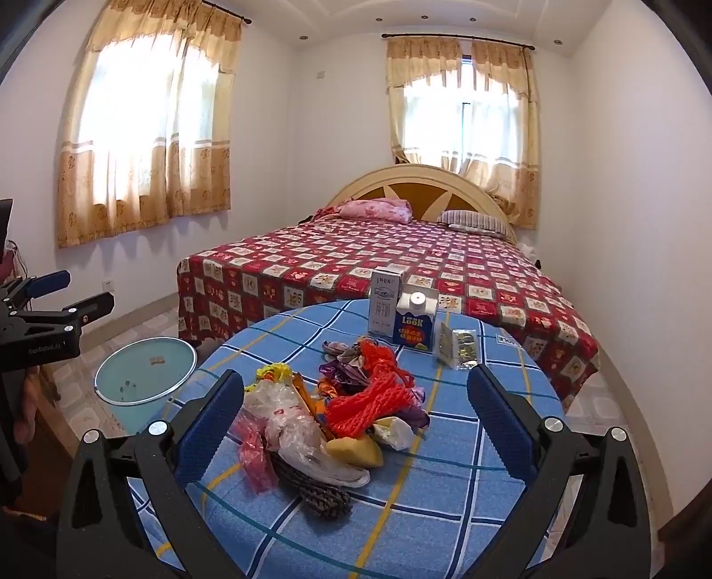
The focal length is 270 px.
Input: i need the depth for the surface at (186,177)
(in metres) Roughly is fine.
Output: 1.66 metres
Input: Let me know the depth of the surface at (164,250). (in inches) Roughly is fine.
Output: 67 inches
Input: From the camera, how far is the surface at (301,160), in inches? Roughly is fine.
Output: 112 inches
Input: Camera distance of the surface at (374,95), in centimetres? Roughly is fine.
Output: 231 centimetres
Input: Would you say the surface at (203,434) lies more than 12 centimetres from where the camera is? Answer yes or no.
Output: no
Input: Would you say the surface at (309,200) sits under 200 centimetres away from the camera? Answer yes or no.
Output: no
